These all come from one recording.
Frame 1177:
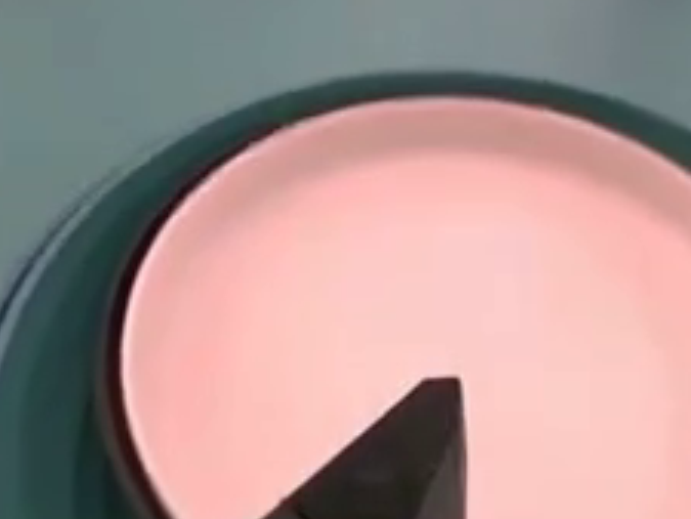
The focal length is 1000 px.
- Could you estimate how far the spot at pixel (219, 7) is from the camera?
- I'd say 0.402 metres.
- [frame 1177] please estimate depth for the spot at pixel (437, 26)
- The spot at pixel (437, 26) sits about 0.403 metres away.
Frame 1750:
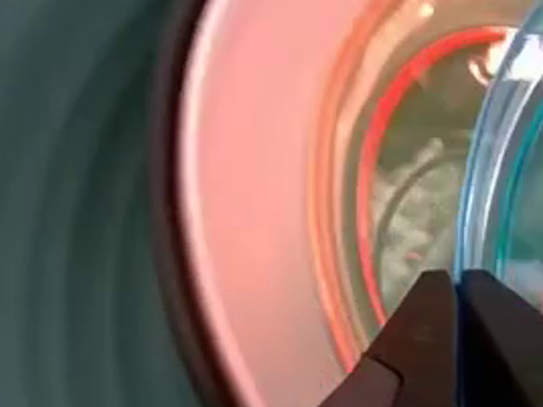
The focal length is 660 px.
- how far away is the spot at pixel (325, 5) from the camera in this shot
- Approximately 0.145 metres.
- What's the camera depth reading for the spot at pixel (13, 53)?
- It's roughly 0.143 metres from the lens.
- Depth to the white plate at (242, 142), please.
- Approximately 0.132 metres.
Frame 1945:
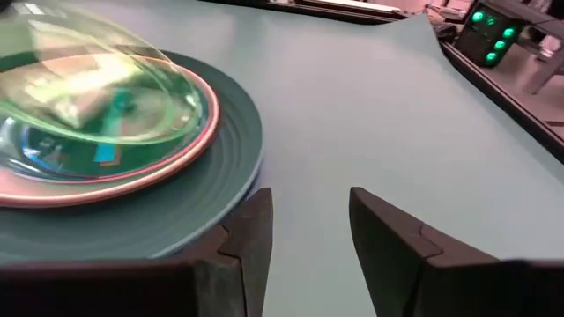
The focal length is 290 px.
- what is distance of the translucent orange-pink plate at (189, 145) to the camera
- Estimated at 0.217 metres.
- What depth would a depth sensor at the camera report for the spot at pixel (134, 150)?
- Estimated at 0.209 metres.
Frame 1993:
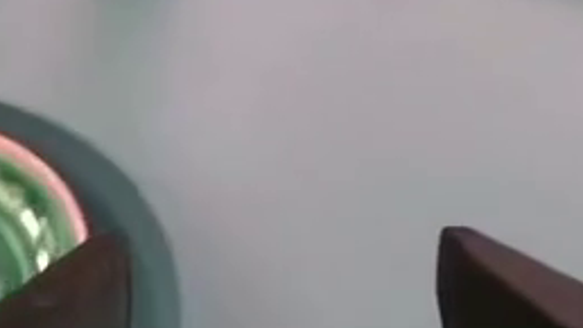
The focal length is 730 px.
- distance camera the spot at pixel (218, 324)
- It's about 0.285 metres away.
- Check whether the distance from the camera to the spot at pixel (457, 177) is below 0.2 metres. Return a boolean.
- false
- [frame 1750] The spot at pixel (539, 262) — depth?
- Its depth is about 0.135 metres.
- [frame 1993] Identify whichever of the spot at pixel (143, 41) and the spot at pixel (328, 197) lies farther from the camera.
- I think the spot at pixel (143, 41).
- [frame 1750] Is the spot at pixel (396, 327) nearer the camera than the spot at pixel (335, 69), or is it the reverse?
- The spot at pixel (396, 327) is in front.
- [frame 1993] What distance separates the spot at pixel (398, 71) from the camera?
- That's 0.451 metres.
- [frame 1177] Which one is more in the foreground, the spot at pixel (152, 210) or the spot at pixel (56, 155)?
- Looks like the spot at pixel (152, 210).
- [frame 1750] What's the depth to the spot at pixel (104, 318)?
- Close to 0.135 metres.
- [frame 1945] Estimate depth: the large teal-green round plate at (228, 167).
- Maybe 0.223 metres.
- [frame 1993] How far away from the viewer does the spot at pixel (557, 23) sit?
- Looks like 0.527 metres.
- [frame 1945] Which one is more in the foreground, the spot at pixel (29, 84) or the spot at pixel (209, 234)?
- The spot at pixel (209, 234) is closer.
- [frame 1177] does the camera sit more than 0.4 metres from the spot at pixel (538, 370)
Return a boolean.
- false
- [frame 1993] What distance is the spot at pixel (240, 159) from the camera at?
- The camera is 0.364 metres from the spot at pixel (240, 159).
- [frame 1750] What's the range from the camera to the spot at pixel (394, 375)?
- Depth: 0.069 metres.
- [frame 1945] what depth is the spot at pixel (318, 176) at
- Depth: 0.262 metres.
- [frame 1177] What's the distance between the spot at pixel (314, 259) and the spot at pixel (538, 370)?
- Roughly 0.070 metres in a straight line.
